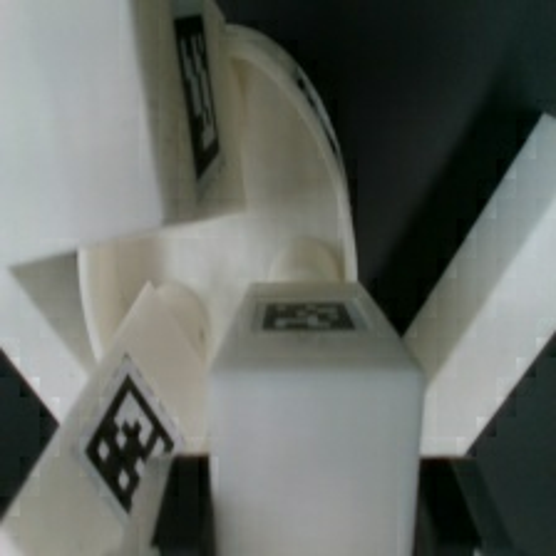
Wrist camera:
1. Which one is farther, camera-wise: the surface at 423,45 or the surface at 88,107?
surface at 423,45
2. Check: the surface at 428,152 nearer than 100 millimeters to camera? (Y/N)
N
3. distance camera the surface at 182,395
I need it in mm. Leave out the unit.
137
4. So how far away from us is the surface at 21,172 in this picture, in mm? Leave out the unit.
71
